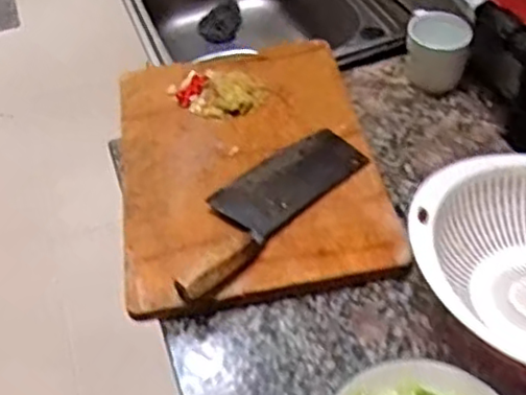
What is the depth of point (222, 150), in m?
0.840
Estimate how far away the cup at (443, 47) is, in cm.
93.4
